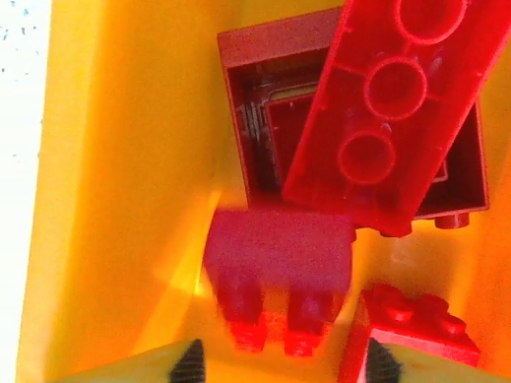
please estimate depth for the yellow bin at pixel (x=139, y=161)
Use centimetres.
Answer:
8.0
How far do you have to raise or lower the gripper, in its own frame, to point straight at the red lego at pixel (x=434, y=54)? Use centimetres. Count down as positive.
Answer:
-6.7
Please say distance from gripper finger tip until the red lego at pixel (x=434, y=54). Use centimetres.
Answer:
7.9
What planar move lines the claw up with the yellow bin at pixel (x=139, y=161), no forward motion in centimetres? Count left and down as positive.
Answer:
[+3.1, -4.7]
